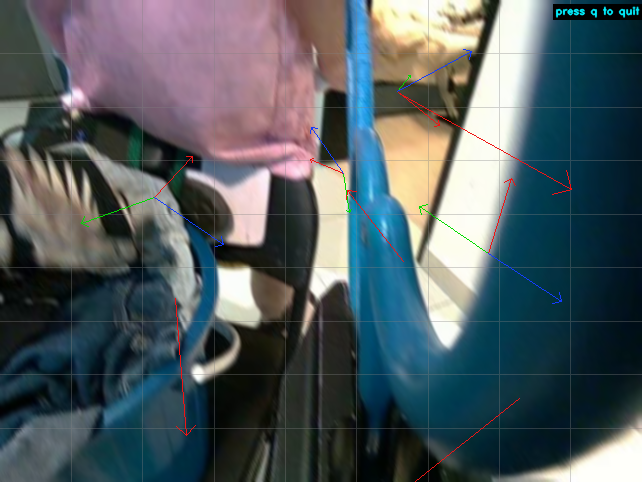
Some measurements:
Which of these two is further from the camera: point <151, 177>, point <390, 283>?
point <151, 177>
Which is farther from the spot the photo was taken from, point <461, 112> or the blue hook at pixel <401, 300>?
point <461, 112>
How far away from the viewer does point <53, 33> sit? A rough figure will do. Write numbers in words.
forty-three centimetres
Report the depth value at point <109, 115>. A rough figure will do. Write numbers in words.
forty-six centimetres
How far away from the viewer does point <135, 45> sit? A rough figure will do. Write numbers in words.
thirty-seven centimetres
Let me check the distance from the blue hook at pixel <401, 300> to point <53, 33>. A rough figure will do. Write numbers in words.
fifty-two centimetres
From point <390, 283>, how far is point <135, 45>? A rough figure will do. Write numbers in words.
forty centimetres
